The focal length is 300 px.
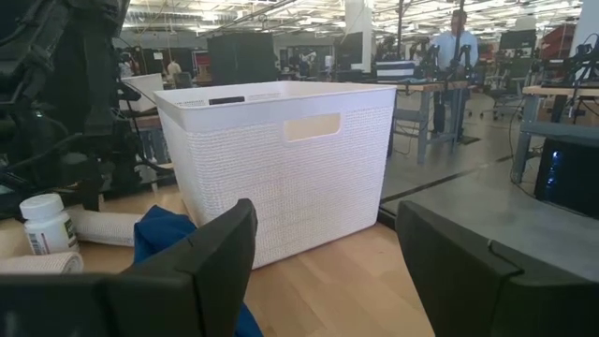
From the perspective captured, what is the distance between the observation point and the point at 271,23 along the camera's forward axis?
4.527 m

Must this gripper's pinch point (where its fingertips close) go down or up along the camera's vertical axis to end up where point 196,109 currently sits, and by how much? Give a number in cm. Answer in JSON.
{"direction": "up", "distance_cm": 7.1}

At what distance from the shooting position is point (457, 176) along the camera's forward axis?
2.904 metres

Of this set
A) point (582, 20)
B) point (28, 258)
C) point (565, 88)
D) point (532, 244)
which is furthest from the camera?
point (582, 20)

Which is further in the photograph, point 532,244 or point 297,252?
point 532,244

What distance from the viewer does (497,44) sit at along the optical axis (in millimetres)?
4014

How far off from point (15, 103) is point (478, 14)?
16.201 ft

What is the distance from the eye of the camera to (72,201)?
0.509 metres

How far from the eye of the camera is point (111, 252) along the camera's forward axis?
43.6 cm

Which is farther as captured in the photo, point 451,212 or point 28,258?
point 451,212

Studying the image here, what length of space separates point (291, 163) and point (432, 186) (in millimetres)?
2625

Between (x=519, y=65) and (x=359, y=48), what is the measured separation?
205.5 centimetres

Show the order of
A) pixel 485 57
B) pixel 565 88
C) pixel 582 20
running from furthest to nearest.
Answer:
pixel 485 57 > pixel 582 20 > pixel 565 88

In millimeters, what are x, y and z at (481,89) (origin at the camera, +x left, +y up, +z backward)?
(-2454, 1031, -4021)

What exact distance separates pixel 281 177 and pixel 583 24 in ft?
15.450

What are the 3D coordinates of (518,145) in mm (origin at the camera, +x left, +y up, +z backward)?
(-1970, 184, -2674)

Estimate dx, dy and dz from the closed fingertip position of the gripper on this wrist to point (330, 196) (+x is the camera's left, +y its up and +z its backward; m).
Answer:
(-0.032, -0.022, -0.299)

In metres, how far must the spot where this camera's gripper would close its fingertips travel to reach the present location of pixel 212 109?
0.217

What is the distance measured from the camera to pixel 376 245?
0.426 m

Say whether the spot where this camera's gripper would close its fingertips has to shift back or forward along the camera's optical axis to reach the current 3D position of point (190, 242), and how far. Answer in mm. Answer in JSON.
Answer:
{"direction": "back", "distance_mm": 38}

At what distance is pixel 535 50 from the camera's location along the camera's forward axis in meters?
3.731

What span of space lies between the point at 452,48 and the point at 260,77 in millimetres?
2509

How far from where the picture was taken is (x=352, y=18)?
411.1 cm

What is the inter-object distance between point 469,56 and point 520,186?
6.214 feet

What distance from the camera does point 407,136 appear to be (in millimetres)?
3432

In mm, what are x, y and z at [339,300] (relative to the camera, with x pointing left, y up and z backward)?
(-44, -147, -330)

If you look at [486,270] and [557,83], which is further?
[557,83]
